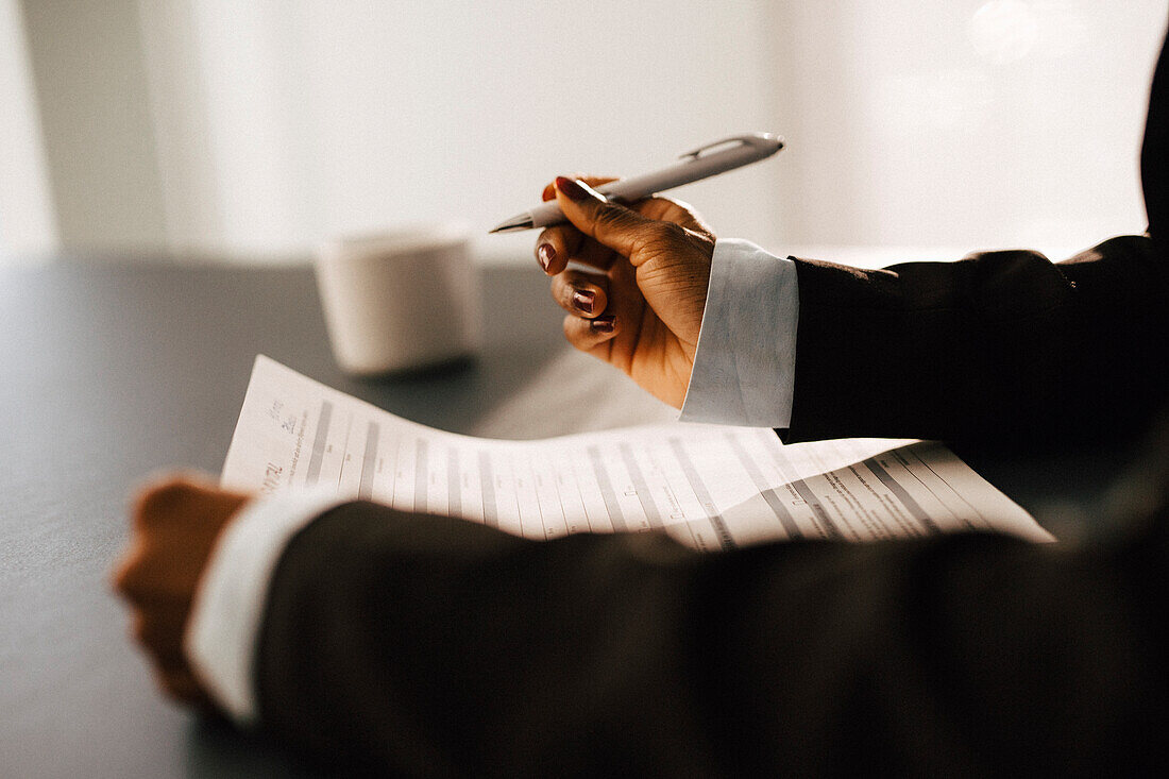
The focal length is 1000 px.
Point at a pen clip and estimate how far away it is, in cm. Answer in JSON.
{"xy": [740, 141], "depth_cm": 41.6}
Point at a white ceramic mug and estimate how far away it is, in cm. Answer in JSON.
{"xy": [400, 299], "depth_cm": 51.0}
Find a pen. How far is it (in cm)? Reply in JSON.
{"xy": [662, 176], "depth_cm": 41.8}
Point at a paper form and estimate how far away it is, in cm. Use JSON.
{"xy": [608, 473], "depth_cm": 37.4}
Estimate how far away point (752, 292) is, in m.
0.36
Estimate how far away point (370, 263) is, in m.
0.50
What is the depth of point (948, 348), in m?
0.36
